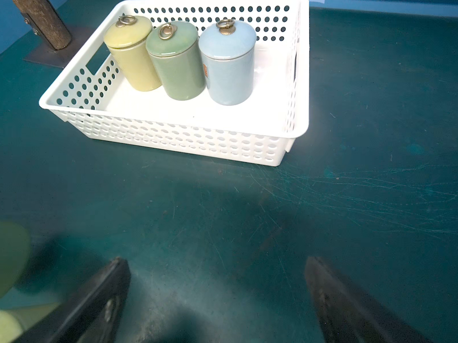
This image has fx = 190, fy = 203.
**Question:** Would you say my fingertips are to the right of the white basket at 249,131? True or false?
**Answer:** false

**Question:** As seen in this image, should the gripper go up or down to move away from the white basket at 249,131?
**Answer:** down

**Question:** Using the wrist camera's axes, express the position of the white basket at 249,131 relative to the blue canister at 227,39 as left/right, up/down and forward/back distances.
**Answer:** 1.9cm to the right, 12.3cm down and 5.0cm back

